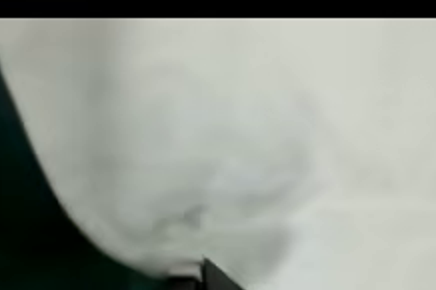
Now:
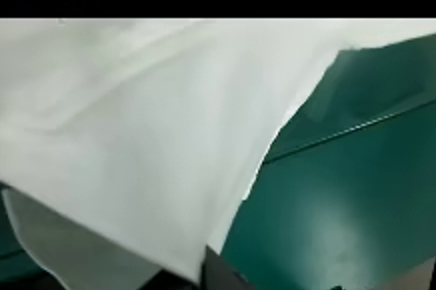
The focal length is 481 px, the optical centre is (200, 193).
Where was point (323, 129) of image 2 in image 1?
out of view
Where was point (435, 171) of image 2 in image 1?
out of view
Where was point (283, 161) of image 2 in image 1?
out of view
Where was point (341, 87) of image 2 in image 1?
out of view
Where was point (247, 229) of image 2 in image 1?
out of view
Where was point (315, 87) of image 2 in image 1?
out of view
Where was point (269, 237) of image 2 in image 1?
out of view
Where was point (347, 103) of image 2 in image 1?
out of view
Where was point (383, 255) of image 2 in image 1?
out of view
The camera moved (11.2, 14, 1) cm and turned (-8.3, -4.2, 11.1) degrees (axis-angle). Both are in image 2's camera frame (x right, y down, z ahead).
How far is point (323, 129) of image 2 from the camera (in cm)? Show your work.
In image 1: out of view, so can't triangulate
Estimated depth ≈ 36.9 cm
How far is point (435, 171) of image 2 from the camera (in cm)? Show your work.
In image 1: out of view, so can't triangulate
Estimated depth ≈ 45.4 cm
